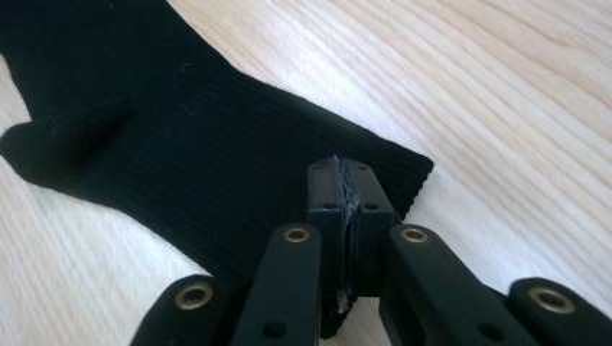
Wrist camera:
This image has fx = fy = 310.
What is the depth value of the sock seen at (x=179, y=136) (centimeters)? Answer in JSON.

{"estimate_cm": 10.9}

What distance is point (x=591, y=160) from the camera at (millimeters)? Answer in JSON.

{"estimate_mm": 116}

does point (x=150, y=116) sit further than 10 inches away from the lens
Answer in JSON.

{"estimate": false}

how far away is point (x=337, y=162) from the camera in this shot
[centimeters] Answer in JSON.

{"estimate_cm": 9.7}

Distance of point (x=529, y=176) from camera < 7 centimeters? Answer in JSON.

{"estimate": false}

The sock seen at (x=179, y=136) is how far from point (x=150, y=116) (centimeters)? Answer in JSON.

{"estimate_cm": 1.7}

